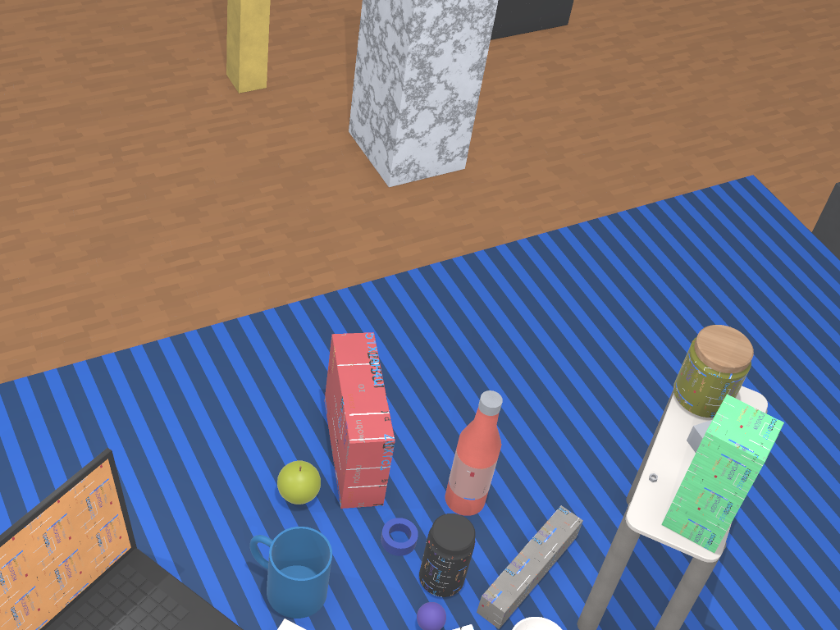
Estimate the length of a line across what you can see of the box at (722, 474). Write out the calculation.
Physical size ~ 6.9 cm
Edge pixels: (692, 459), (750, 488)
Apparent size = sqrt((750 - 692)**2 + (488 - 459)**2) = 65 px
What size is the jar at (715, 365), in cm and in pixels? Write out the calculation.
Physical size ~ 12.0 cm
Edge pixels: (695, 413), (732, 328)
Apparent size = sqrt((732 - 695)**2 + (413 - 328)**2) = 93 px
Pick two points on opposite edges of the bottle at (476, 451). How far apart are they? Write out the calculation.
Physical size ~ 5.7 cm
Edge pixels: (457, 447), (497, 457)
Apparent size = sqrt((497 - 457)**2 + (457 - 447)**2) = 41 px
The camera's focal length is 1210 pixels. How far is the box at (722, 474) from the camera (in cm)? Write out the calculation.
Depth = focal length * physical size / apparent size = 1210 * 6.9 / 65 = 128.4 cm
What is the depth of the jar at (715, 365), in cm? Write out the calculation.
Depth = focal length * physical size / apparent size = 1210 * 12.0 / 93 = 156.1 cm
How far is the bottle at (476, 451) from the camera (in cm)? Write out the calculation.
Depth = focal length * physical size / apparent size = 1210 * 5.7 / 41 = 168.2 cm
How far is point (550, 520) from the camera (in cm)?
172.0
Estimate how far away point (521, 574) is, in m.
1.65
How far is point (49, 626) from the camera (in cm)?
154.8
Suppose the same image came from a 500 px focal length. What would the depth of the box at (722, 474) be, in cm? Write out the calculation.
Depth = focal length * physical size / apparent size = 500 * 6.9 / 65 = 53.1 cm
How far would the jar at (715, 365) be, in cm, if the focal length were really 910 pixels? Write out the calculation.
Depth = focal length * physical size / apparent size = 910 * 12.0 / 93 = 117.4 cm
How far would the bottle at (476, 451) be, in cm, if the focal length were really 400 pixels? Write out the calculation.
Depth = focal length * physical size / apparent size = 400 * 5.7 / 41 = 55.6 cm
